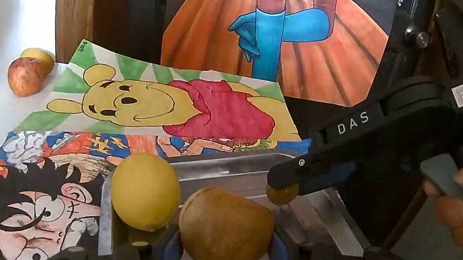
**Question:** If the yellow round fruit at (145,196) were slid sideways to the nearer side edge of the photo, which edge would it reach, left or right?
A. left
B. right
**Answer:** A.

**Question:** If the image is rotated 180 degrees, which side of the large brown egg-shaped fruit at (224,234) does the yellow round fruit at (145,196) end up on: right or left?
A. right
B. left
**Answer:** A.

**Question:** Which of the red apple or the yellow round fruit at (145,196) could a straight wire from the camera reach using the shorter length?
A. the yellow round fruit
B. the red apple
**Answer:** A.

**Question:** Would a gripper entering from the right border of the photo reach the red apple sooner than one entering from the left border?
A. no
B. yes
**Answer:** A.

**Question:** A puck slides from the red apple horizontally toward the left border of the image. Will it go over the image's central vertical line?
A. yes
B. no
**Answer:** B.

